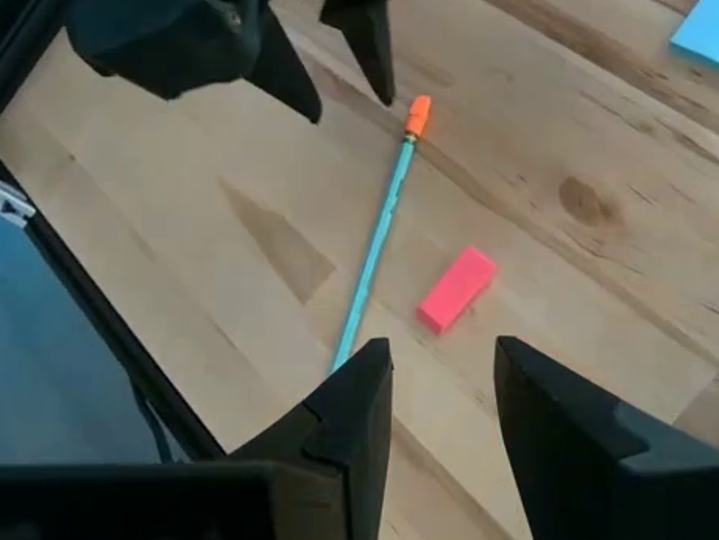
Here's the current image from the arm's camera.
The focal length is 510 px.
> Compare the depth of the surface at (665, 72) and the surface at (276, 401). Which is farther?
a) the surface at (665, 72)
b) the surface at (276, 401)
b
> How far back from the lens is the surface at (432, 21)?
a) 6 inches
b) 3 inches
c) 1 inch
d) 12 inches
d
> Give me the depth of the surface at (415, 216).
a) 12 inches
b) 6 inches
a
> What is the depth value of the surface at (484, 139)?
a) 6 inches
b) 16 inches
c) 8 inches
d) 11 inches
d
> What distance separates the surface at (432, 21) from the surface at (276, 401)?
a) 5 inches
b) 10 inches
b
